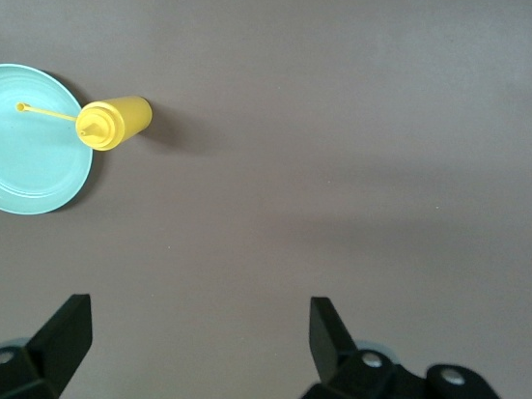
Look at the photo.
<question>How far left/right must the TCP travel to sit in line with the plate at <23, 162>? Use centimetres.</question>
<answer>left by 26.4 cm</answer>
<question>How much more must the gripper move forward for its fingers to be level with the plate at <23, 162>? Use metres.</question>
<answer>0.350 m</answer>
